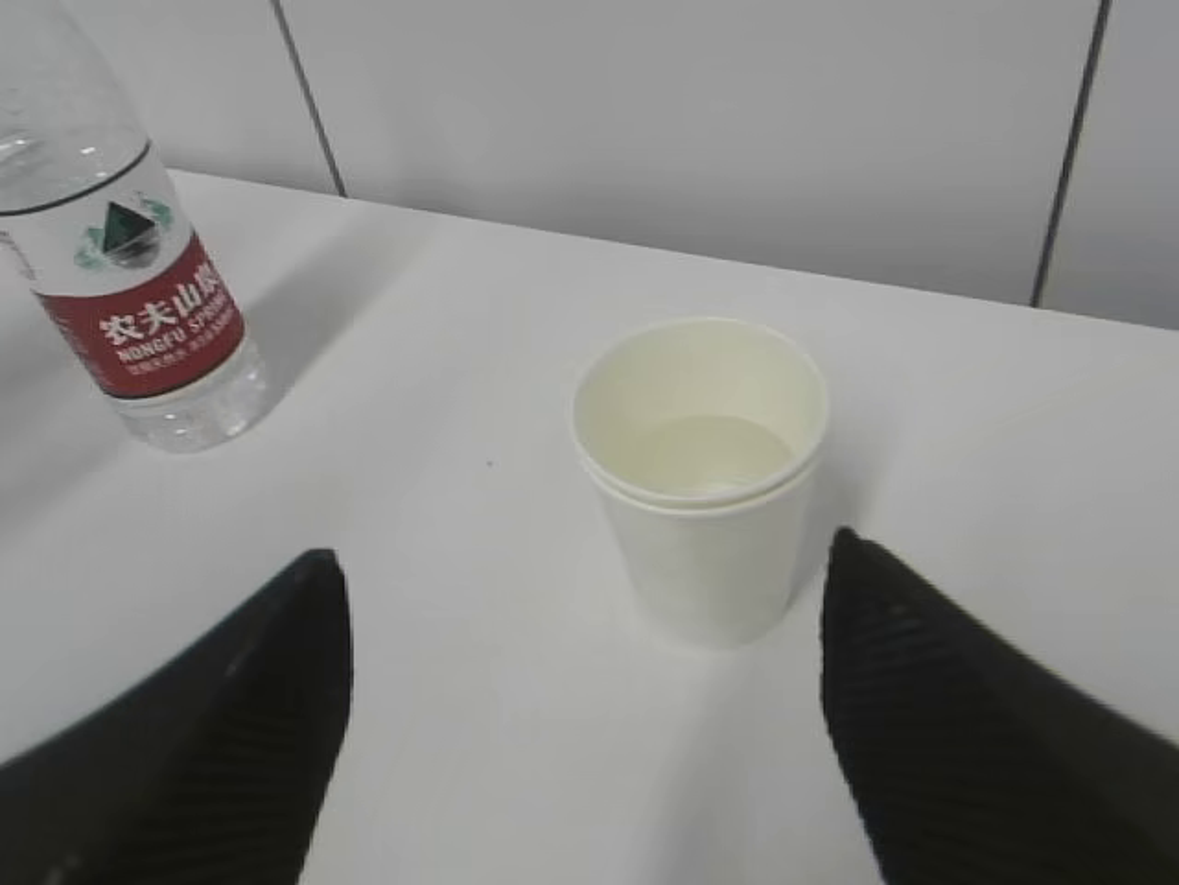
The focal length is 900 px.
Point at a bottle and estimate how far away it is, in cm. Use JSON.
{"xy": [157, 305], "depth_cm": 36.5}
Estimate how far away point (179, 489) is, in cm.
39.4
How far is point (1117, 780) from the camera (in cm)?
6.7
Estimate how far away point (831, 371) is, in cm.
37.6
